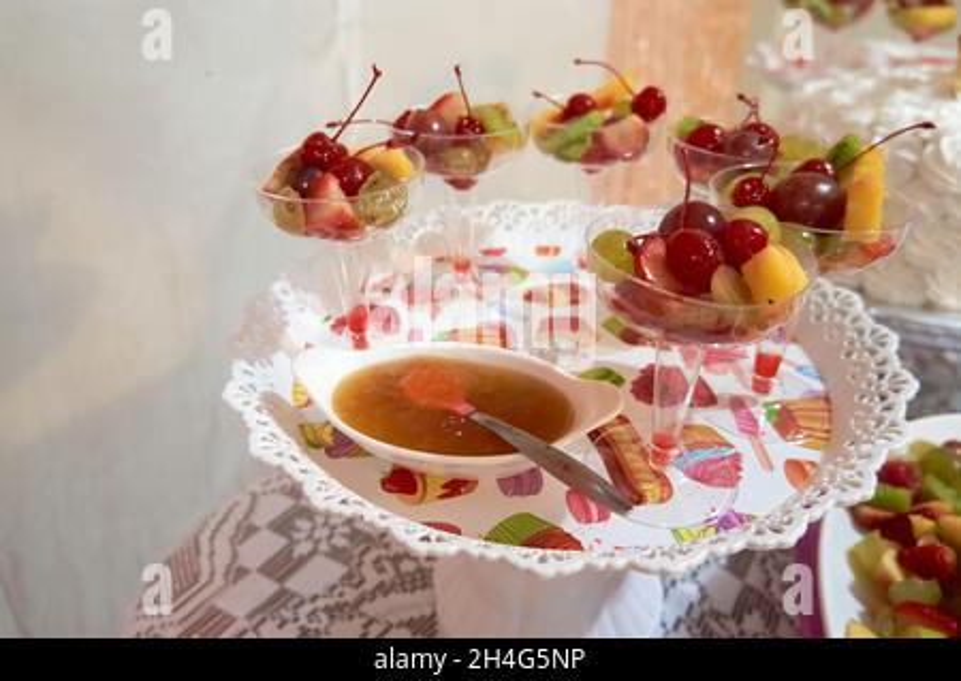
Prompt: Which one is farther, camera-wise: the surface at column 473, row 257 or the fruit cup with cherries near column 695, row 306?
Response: surface at column 473, row 257

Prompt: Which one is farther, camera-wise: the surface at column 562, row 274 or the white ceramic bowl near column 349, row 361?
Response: surface at column 562, row 274

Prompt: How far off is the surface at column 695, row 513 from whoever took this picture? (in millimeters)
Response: 589

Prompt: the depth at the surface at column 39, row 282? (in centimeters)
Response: 74.3

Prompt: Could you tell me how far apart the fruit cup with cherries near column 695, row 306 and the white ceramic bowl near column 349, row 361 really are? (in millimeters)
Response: 173

